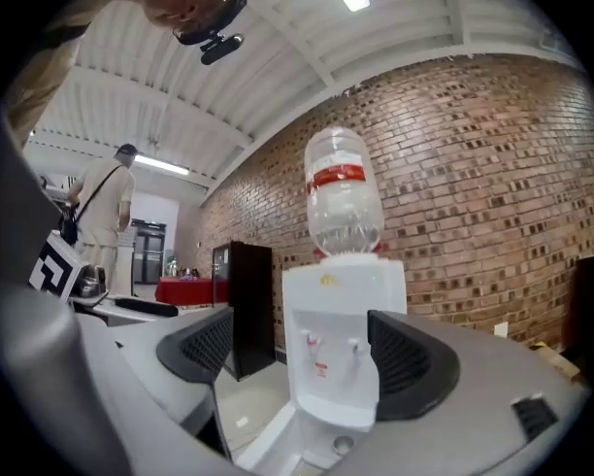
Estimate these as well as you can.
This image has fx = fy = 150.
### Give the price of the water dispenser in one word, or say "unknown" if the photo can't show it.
Unknown

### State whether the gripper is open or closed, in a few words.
The gripper is open.

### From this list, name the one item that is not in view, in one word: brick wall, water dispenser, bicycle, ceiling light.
Bicycle

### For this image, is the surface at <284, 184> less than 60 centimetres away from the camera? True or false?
False.

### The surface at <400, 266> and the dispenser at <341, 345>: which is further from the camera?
The dispenser at <341, 345>.

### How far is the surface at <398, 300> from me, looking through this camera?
22.5 centimetres.

